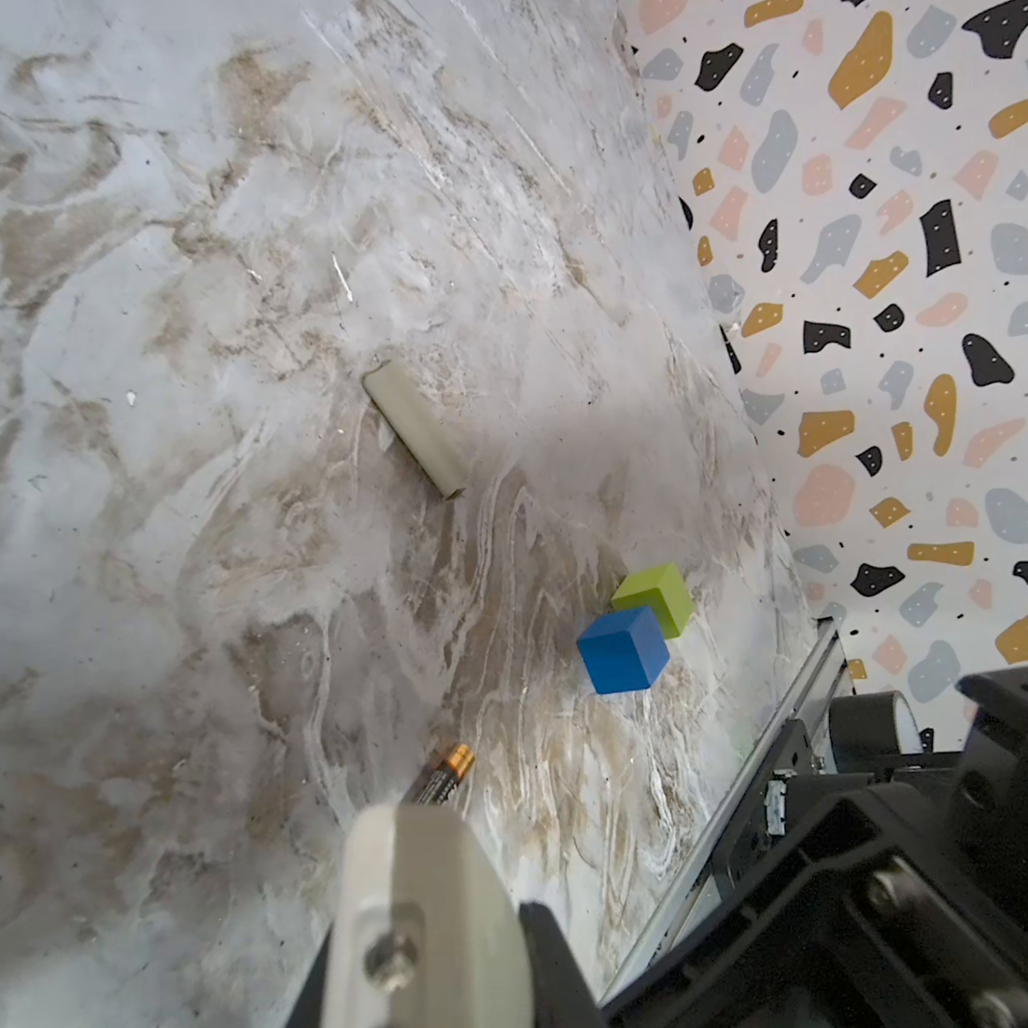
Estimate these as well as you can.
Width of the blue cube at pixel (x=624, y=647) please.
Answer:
About 40 millimeters.
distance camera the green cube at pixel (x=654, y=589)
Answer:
About 334 millimeters.
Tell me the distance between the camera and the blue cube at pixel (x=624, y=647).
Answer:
About 305 millimeters.
